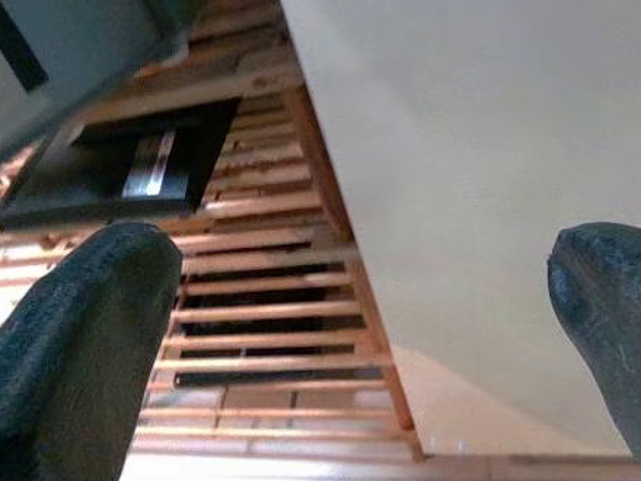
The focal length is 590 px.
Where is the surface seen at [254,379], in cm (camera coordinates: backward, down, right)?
(-86.3, 19.9, -9.5)

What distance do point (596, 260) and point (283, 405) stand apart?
84.4 cm

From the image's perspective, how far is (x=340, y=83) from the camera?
1.117 feet

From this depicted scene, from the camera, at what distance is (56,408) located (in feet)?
0.21

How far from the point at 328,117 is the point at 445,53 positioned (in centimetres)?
8.4

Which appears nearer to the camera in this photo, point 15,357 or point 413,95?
point 15,357

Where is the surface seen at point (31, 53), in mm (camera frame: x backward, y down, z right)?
(-361, -118, -182)

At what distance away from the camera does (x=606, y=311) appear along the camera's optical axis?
0.279 feet

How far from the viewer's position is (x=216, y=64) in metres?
0.42

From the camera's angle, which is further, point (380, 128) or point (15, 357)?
point (380, 128)

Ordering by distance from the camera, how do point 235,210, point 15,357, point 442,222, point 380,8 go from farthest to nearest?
point 235,210, point 442,222, point 380,8, point 15,357

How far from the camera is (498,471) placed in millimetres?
801

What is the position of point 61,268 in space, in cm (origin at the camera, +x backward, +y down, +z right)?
(-7.7, 0.4, -3.4)

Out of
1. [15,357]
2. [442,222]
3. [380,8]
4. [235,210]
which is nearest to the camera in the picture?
[15,357]

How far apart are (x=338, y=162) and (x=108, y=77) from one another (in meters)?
0.18

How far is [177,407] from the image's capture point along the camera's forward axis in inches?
36.81

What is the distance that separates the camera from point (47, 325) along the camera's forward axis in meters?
0.07

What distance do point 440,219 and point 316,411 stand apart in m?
0.53

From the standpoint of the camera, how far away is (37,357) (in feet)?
0.21

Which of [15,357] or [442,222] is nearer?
[15,357]

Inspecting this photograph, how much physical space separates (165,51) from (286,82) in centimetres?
10.9

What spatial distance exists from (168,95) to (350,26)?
158 mm

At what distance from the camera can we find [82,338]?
0.07 metres
